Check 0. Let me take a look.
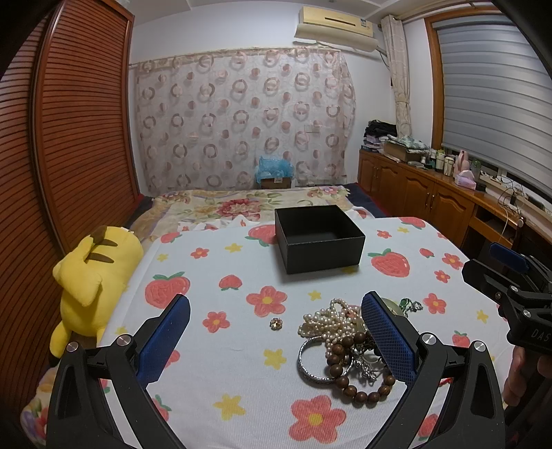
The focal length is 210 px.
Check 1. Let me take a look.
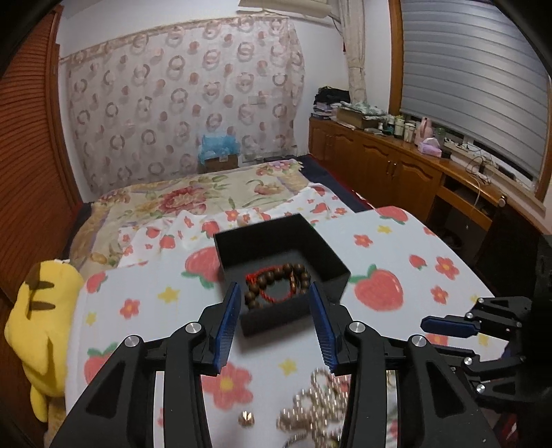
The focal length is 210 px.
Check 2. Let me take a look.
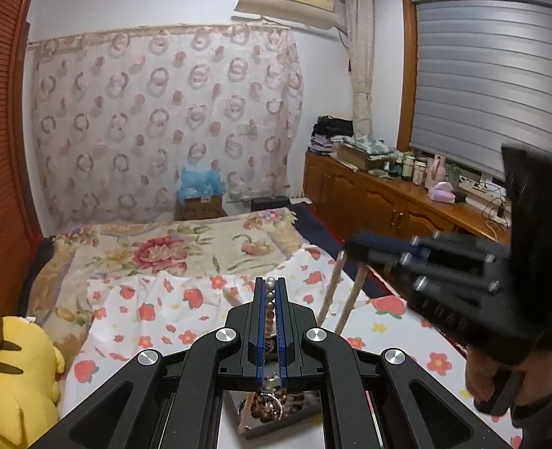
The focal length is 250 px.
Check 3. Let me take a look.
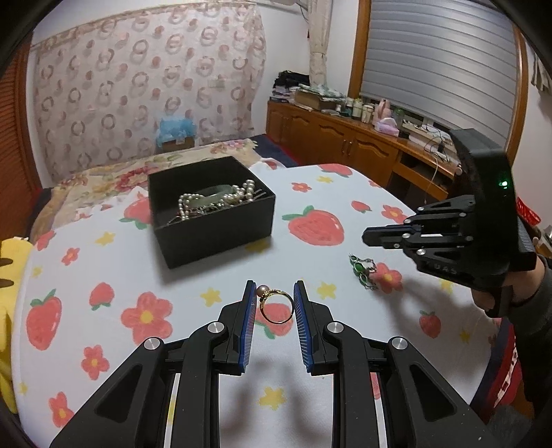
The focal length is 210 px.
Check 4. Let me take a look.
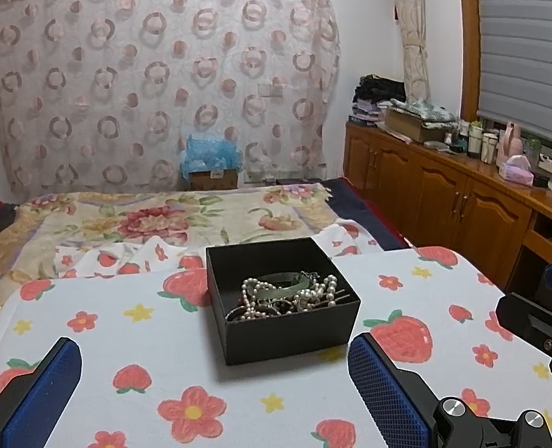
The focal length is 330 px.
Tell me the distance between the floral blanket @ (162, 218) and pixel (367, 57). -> The segment joining the floral blanket @ (162, 218) and pixel (367, 57) has a length of 1891mm.
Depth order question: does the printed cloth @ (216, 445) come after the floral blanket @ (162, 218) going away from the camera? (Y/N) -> N
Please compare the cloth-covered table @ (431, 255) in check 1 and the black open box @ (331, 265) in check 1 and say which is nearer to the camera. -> Of the cloth-covered table @ (431, 255) in check 1 and the black open box @ (331, 265) in check 1, the shallower in depth is the black open box.
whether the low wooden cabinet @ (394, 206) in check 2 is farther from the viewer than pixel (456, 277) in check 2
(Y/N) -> Y
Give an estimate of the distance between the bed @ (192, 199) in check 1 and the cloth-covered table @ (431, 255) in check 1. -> The Euclidean distance from the bed @ (192, 199) in check 1 to the cloth-covered table @ (431, 255) in check 1 measures 1049mm.
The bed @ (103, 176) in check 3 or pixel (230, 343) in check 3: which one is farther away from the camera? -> Comparing how far the bed @ (103, 176) in check 3 and pixel (230, 343) in check 3 are from the camera, the farther is the bed @ (103, 176) in check 3.
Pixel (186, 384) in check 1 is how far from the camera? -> Relative to the camera, pixel (186, 384) in check 1 sits at a depth of 48mm.
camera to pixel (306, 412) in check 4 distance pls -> From where the picture was taken, pixel (306, 412) in check 4 is about 247mm away.
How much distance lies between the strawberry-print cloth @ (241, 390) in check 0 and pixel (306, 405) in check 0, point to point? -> A string stretched from the strawberry-print cloth @ (241, 390) in check 0 to pixel (306, 405) in check 0 would measure 67mm.
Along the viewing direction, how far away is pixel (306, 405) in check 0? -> Relative to the camera, pixel (306, 405) in check 0 sits at a depth of 157mm.
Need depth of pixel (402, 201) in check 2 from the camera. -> The estimated depth of pixel (402, 201) in check 2 from the camera is 1407mm.
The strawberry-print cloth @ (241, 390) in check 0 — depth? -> The z-distance from the camera to the strawberry-print cloth @ (241, 390) in check 0 is 172mm.
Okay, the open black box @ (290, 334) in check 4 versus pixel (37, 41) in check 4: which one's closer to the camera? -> Comparing the open black box @ (290, 334) in check 4 with pixel (37, 41) in check 4, the nearer to the camera is the open black box @ (290, 334) in check 4.
